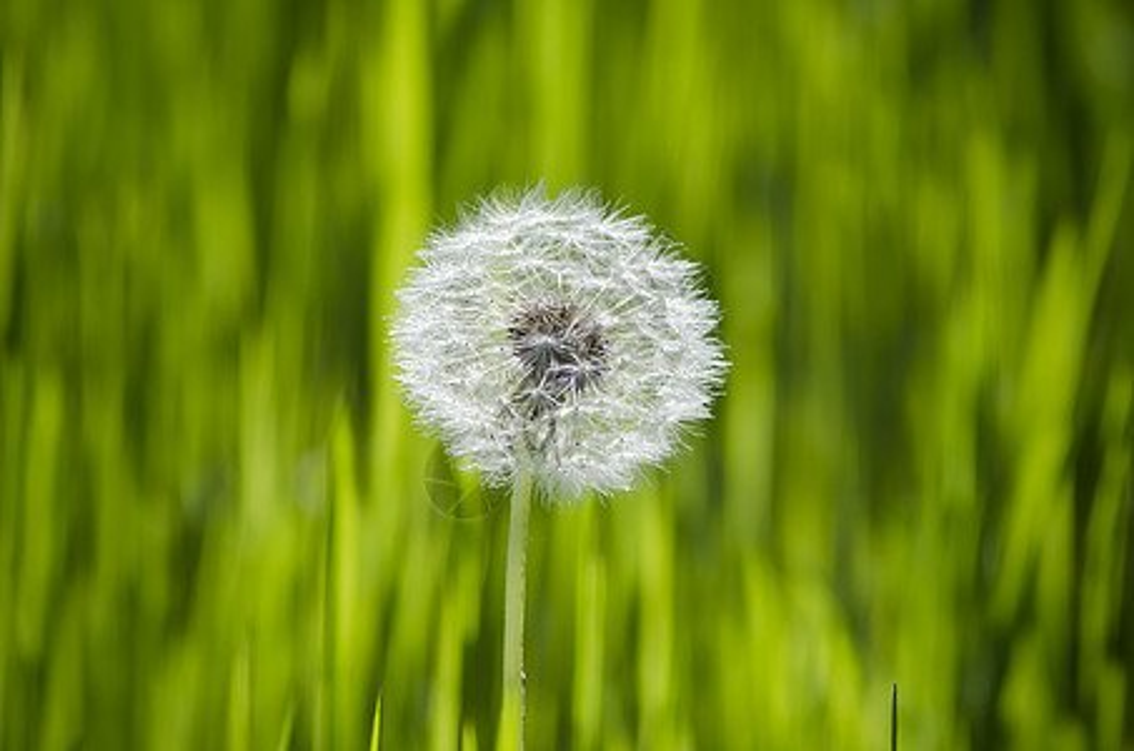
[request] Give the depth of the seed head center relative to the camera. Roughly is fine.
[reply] 0.20 m
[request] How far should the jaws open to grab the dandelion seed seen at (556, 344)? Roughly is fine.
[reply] 0.04 m
